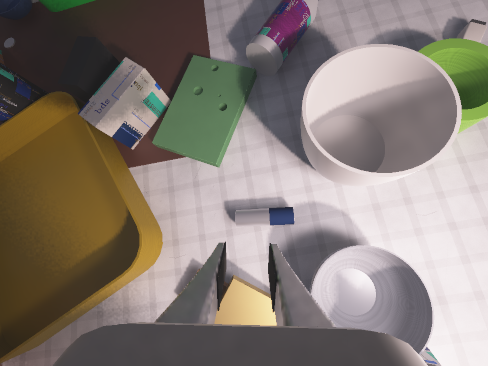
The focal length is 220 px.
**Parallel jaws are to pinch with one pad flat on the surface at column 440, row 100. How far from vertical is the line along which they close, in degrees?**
88

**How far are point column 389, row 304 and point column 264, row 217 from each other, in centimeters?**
15.9

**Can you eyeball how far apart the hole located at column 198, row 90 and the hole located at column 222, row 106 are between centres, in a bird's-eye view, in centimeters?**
4.7

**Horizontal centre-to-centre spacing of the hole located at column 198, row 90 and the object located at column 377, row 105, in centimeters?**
21.8

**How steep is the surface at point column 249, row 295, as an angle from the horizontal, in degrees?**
13

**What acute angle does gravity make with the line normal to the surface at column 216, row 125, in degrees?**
0

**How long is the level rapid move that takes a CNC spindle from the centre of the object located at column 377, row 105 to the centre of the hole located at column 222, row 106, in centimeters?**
17.2

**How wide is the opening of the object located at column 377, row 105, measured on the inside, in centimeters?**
12.1

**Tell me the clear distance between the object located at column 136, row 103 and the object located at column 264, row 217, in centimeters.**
18.3

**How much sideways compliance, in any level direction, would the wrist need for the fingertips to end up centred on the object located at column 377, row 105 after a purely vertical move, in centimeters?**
15.7

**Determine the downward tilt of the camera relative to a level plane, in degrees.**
73

